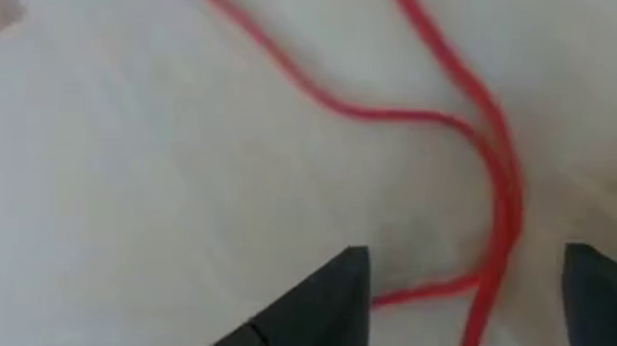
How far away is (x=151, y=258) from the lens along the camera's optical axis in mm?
127

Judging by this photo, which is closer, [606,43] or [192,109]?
[606,43]

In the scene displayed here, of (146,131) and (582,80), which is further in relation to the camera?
(146,131)

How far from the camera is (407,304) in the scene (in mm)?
117

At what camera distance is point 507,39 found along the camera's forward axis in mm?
106

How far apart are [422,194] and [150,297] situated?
59 mm

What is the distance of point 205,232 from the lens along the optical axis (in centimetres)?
12.5

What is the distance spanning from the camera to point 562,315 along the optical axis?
0.110m

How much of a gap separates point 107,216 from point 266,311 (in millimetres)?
59

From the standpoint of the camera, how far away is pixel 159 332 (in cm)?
12.9

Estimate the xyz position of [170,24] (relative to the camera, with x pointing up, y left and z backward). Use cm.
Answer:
(2.9, 2.6, -12.1)

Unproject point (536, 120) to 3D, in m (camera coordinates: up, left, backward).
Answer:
(0.010, -0.043, -0.107)

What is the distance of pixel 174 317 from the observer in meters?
0.128

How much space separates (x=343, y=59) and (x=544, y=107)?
0.128 ft

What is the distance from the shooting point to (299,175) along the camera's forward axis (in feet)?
0.392

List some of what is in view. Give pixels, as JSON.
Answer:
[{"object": "red rubber band", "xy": [505, 197]}]

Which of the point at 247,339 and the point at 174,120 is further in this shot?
the point at 174,120

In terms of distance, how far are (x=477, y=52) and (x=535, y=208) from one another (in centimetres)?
3.2
